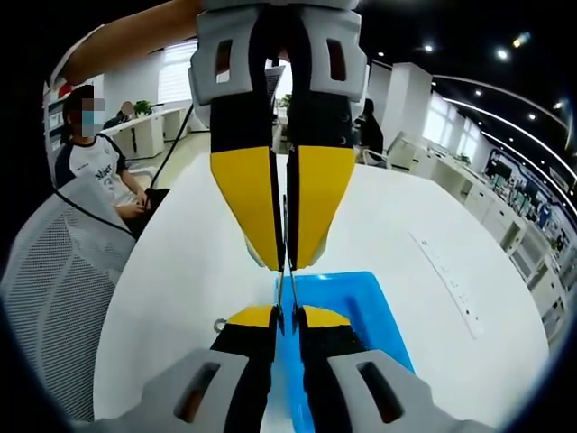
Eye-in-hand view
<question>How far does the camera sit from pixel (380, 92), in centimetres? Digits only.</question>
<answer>343.4</answer>
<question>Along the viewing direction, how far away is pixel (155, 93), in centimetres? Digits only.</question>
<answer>295.6</answer>
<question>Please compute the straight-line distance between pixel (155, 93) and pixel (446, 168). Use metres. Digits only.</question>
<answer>6.136</answer>
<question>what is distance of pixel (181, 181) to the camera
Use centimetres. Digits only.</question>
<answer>44.2</answer>
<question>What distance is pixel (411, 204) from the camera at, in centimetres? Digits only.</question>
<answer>52.5</answer>
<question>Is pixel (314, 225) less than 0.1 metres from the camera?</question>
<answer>Yes</answer>
